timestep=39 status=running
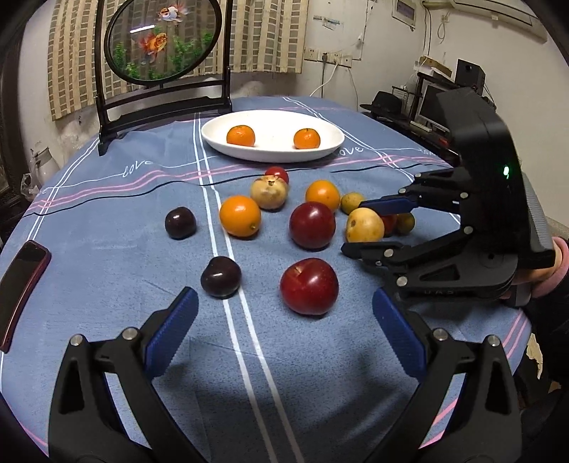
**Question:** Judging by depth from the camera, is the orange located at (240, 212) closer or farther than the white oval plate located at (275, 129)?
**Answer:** closer

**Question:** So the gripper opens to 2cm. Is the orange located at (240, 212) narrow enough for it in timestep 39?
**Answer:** no

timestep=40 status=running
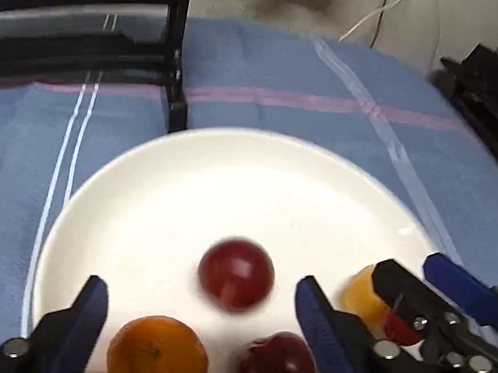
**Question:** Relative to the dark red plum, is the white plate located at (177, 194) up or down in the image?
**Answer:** up

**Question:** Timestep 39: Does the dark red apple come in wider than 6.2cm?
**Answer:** no

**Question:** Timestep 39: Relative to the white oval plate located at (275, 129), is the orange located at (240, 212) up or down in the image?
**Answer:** down

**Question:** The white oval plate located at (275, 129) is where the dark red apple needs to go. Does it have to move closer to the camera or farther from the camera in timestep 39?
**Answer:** farther

